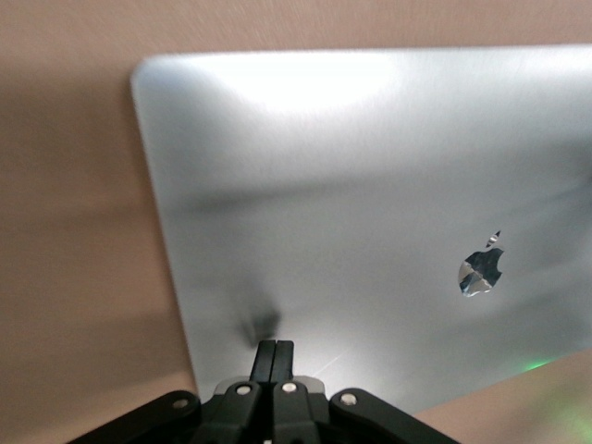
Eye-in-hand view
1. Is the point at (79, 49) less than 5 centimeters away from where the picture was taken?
no
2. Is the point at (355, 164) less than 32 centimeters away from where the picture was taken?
yes
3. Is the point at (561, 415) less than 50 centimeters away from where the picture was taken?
yes
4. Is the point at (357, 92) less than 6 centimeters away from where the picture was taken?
no
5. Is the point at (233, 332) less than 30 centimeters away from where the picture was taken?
yes
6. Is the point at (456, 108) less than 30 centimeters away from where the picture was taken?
yes
